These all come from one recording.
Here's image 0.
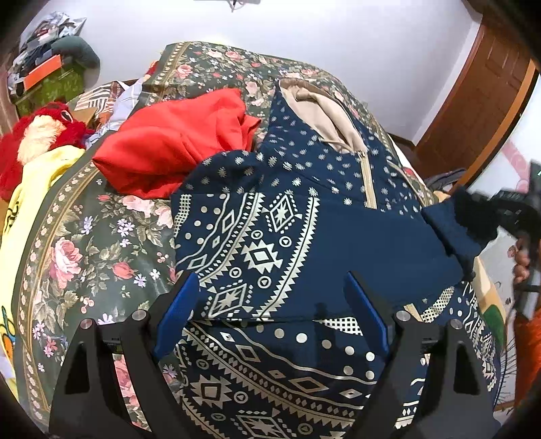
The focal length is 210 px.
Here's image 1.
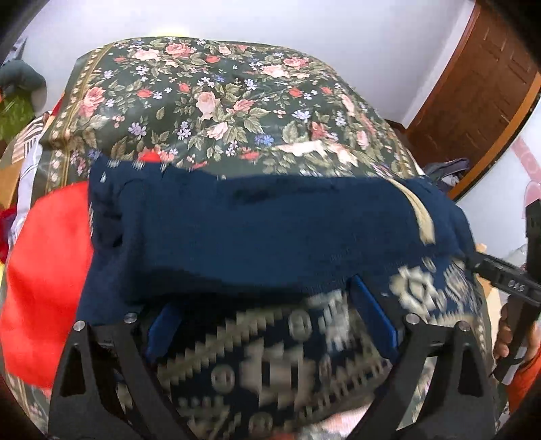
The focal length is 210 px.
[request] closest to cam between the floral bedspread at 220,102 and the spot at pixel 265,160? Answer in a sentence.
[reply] That's the spot at pixel 265,160.
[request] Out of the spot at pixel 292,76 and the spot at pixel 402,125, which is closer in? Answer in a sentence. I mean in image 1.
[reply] The closer one is the spot at pixel 292,76.
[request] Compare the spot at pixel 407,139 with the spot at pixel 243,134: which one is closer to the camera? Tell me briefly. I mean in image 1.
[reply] The spot at pixel 243,134, by the look of it.
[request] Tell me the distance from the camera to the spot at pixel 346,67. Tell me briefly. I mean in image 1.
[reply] Depth: 1112 mm.
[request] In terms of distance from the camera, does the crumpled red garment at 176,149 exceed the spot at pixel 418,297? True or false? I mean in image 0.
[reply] True
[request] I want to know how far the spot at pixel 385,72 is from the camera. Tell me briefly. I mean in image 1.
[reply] Close to 1169 mm.
